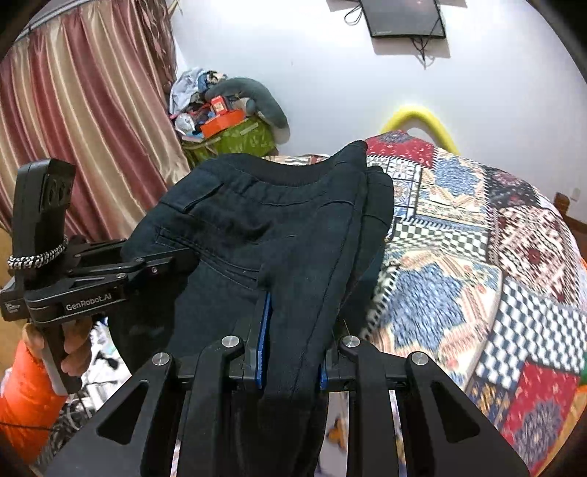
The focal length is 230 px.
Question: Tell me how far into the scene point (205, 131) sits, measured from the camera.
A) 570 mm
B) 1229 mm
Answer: B

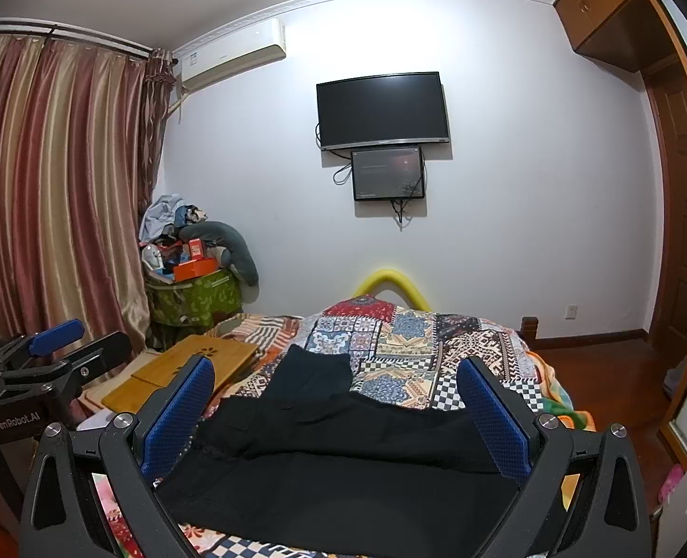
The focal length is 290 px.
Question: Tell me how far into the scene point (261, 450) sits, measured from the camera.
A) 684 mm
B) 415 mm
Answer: B

